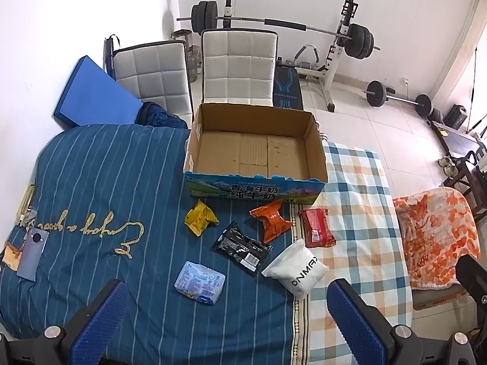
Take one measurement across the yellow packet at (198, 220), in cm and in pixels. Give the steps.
True size ≈ 6.4 cm
Opposite edges: (190, 229), (210, 209)
Size in pixels = √((210 - 190)² + (229 - 209)²) = 28 px
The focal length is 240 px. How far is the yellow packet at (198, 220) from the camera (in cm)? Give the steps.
Depth = focal length · true size / size in pixels = 240 · 6.4 / 28 = 54.9 cm
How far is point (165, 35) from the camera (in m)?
1.471
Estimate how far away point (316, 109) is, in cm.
182.0
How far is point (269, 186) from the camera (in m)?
0.524
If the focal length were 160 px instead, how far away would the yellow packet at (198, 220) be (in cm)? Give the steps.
Depth = focal length · true size / size in pixels = 160 · 6.4 / 28 = 36.6 cm
